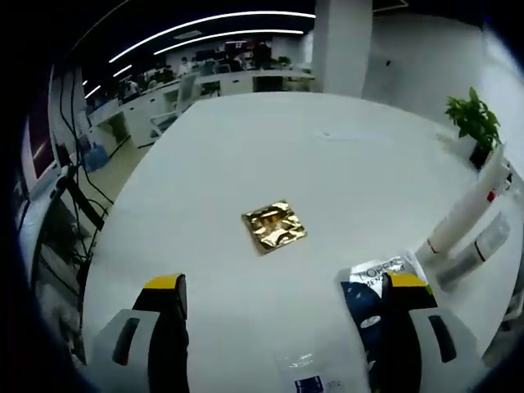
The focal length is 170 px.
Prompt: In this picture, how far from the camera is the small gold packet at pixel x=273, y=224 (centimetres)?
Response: 21.3 centimetres

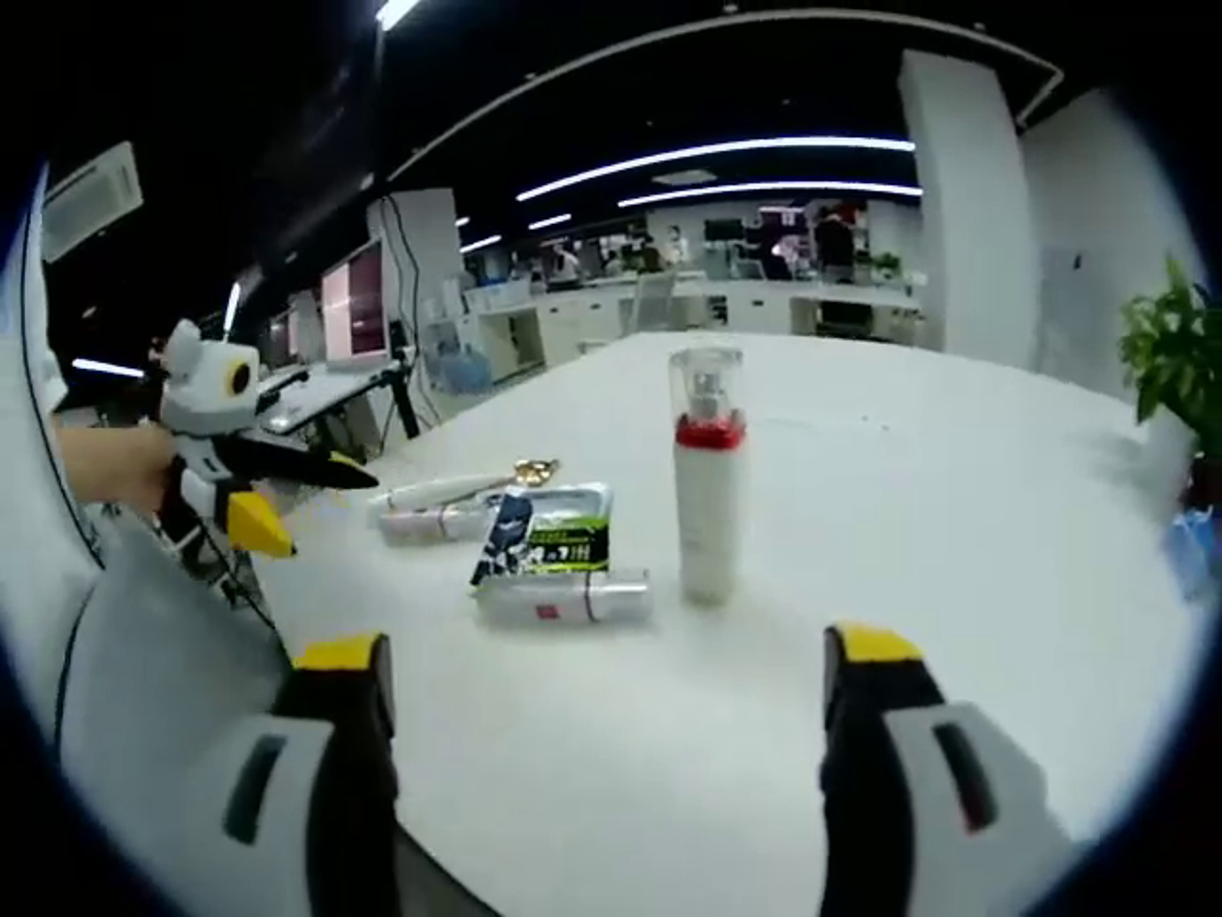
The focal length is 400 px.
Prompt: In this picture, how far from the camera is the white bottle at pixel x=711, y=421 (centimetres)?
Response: 21.1 centimetres

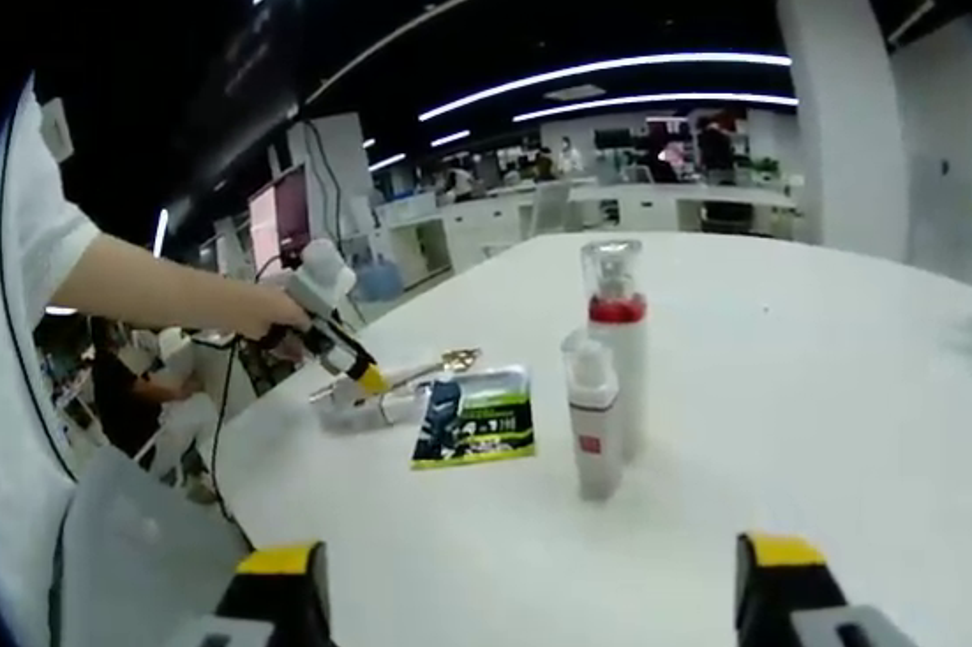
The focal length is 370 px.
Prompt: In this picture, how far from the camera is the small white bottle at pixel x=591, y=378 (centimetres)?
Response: 21.5 centimetres

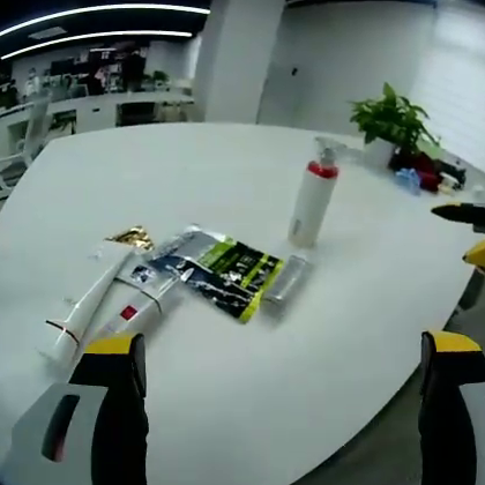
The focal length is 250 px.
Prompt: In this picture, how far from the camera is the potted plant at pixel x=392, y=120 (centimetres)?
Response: 89.3 centimetres

